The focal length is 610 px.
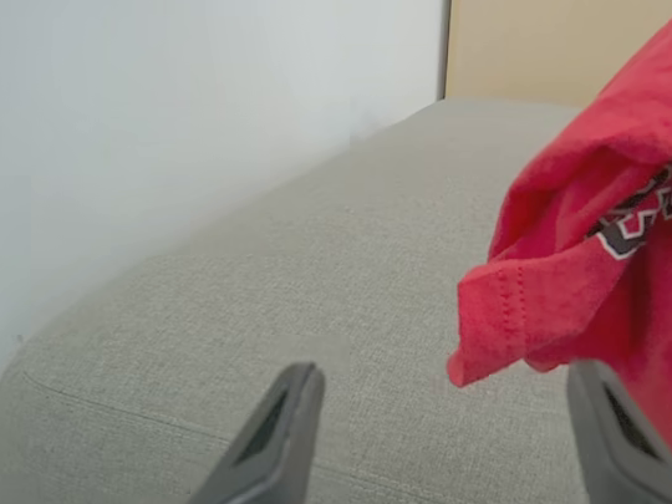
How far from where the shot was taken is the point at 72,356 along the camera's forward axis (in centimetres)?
44.1

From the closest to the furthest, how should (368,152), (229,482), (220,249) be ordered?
1. (229,482)
2. (220,249)
3. (368,152)

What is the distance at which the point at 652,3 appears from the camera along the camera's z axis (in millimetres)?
1278

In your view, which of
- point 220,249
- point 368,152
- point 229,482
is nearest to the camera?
point 229,482

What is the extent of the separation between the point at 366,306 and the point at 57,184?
0.349 metres

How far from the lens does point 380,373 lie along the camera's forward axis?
1.252 feet

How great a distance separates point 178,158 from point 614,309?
66.7 cm

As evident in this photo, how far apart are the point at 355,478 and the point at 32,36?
0.475 m

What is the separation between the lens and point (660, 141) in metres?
0.137

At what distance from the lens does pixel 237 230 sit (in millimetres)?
575

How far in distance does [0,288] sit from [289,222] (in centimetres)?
26.0

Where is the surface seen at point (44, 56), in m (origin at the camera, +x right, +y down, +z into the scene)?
(-0.251, -0.168, 0.592)

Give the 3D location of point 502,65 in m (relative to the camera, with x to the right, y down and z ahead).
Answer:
(0.405, -0.451, 1.487)

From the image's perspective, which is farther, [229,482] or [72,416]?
[72,416]

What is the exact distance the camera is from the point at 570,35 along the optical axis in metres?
1.383

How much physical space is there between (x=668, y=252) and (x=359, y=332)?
279mm

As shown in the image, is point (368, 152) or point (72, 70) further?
point (368, 152)

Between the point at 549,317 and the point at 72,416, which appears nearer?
the point at 549,317

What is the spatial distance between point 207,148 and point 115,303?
36.8 cm

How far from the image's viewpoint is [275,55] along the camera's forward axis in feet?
2.996

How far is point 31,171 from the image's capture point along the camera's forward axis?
0.596 meters

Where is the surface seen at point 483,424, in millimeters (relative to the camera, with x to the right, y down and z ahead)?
(87, 102, 342)

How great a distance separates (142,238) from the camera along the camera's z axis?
733 mm
